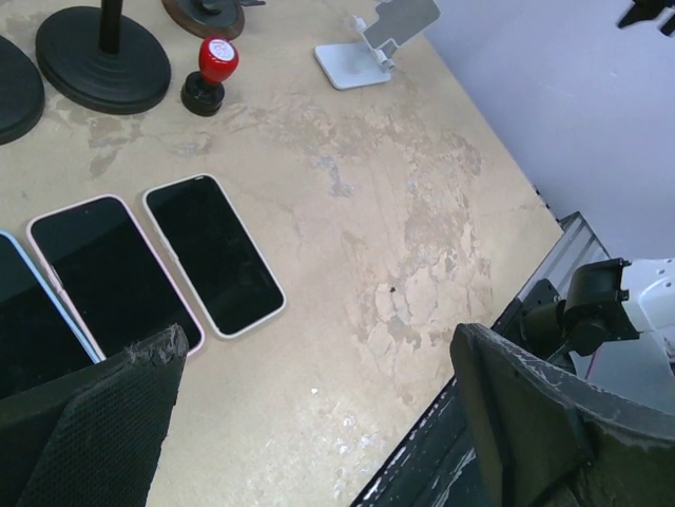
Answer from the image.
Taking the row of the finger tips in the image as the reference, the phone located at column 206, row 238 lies above it.
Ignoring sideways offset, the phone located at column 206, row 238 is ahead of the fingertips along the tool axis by 20.6 cm.
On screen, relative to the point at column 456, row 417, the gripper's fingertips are higher.
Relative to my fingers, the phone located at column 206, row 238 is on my left.
